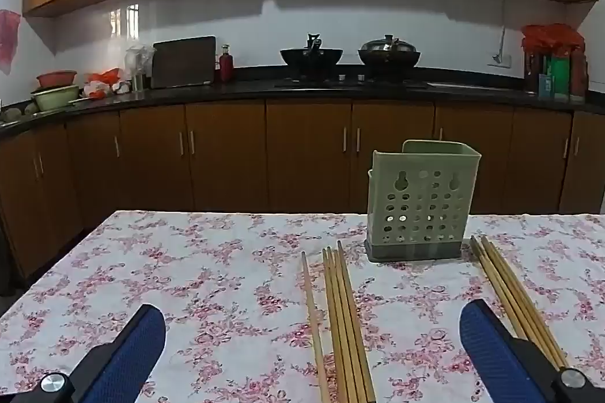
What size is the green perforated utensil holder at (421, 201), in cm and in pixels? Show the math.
Real span: about 16.0 cm
Opposite edges: (419, 260), (426, 139)
Span in the image = sqrt((426 - 419)^2 + (260 - 139)^2) = 121 px
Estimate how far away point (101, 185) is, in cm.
171.0
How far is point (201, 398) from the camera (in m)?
0.25
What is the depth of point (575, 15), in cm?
165.3
